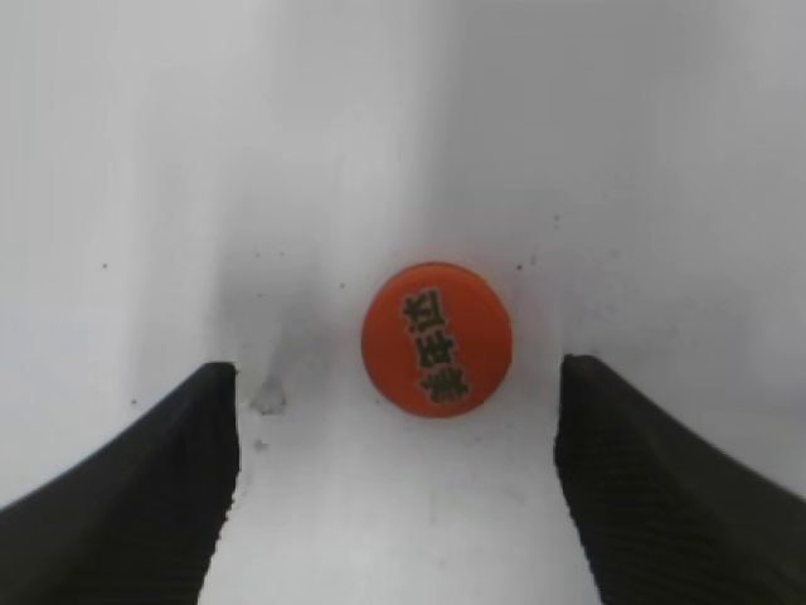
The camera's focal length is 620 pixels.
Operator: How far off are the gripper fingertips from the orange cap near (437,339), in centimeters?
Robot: 2.0 cm
